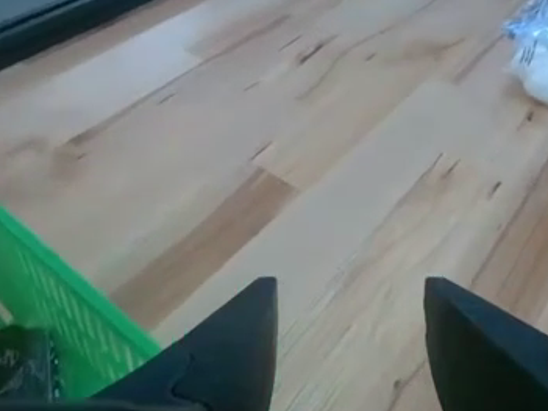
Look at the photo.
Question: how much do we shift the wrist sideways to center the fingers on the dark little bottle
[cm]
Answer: left: 12.7 cm

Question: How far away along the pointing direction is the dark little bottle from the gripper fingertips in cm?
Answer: about 6.3 cm

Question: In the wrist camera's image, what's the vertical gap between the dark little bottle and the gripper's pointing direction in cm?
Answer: down: 6.8 cm

